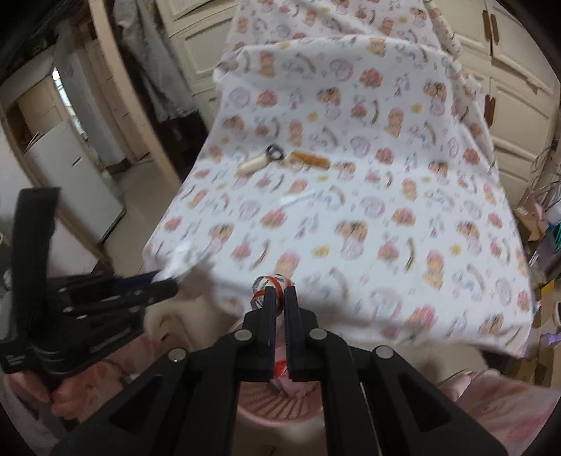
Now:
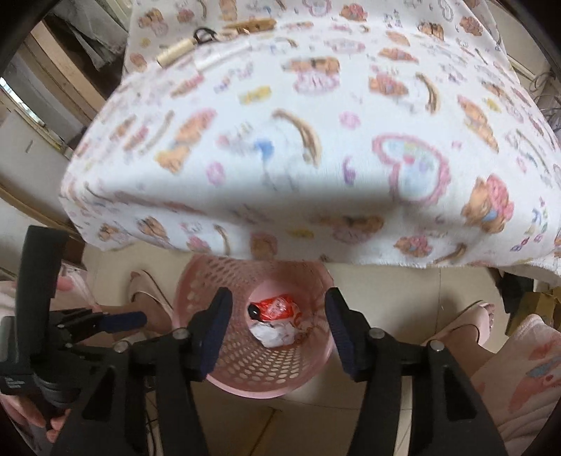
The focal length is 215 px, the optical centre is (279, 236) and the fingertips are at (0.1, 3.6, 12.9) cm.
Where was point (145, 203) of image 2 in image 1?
[237, 290]
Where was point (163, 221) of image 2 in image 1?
[244, 300]
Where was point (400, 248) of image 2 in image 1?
[382, 334]
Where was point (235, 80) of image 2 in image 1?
[307, 231]
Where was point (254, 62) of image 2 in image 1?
[318, 215]
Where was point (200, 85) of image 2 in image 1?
[284, 223]
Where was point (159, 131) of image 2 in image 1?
[261, 255]
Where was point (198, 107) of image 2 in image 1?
[286, 246]
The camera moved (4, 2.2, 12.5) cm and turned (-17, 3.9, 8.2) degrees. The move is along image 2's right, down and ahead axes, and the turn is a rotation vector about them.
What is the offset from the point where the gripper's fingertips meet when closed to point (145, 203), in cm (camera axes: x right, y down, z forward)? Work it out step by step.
Match in image 1: (237, 290)
Lens distortion: too large to triangulate
Depth by eye ≈ 13.1 cm
Right of the camera ≈ -9.5 cm
Down from the camera ≈ -2.3 cm
From the fingertips = (right, down, depth) - fingertips = (-9.5, -2.3, 13.1) - (0.1, 3.6, 12.9) = (-9.6, -5.9, 0.2) cm
Is that point where the fingertips would close? no
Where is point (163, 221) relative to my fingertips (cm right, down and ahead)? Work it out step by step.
Match in image 1: (244, 300)
Lens distortion: too large to triangulate
Depth by eye ≈ 15.9 cm
Right of the camera ≈ -9.6 cm
Down from the camera ≈ -1.3 cm
From the fingertips = (right, down, depth) - fingertips = (-9.6, -1.3, 15.9) - (0.1, 3.6, 12.9) = (-9.7, -4.9, 3.0) cm
Is that point where the fingertips would close? no
